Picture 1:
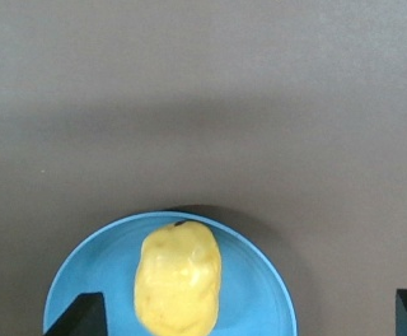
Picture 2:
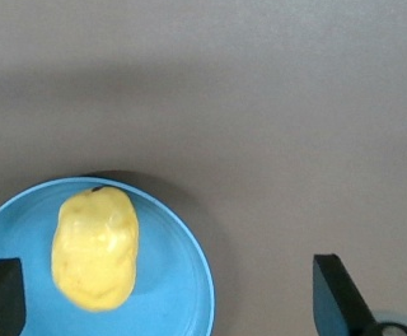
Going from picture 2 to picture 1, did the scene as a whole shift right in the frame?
yes

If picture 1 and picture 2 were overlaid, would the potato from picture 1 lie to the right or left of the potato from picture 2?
right

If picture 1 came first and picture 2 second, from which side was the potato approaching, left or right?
right

